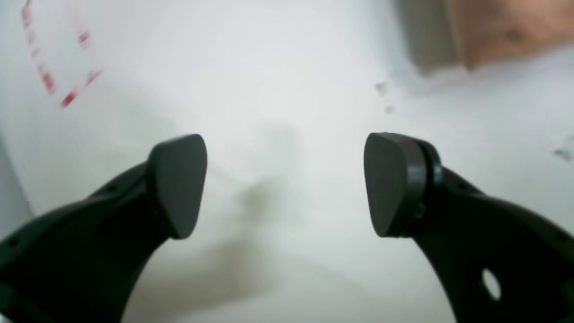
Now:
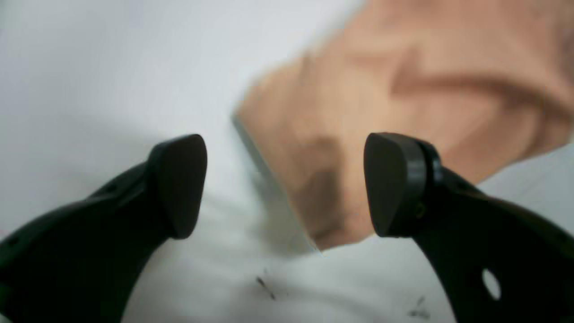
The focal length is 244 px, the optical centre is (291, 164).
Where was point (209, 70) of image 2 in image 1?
out of view
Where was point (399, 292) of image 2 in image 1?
[563, 119]
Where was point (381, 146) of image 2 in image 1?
on the gripper
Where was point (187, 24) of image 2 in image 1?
out of view
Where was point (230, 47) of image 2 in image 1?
out of view
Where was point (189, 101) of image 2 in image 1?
out of view
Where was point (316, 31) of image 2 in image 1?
out of view
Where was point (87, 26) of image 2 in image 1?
out of view
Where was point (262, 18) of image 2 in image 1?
out of view
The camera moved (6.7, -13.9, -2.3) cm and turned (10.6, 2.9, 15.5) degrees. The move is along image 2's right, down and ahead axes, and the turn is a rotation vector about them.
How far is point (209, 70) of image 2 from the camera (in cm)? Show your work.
Same point in image 1: out of view, so can't triangulate
Depth by eye ≈ 20.4 cm
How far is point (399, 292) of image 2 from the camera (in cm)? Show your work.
Same point in image 1: (563, 119)
Lens distortion: too large to triangulate
Depth by eye ≈ 18.3 cm
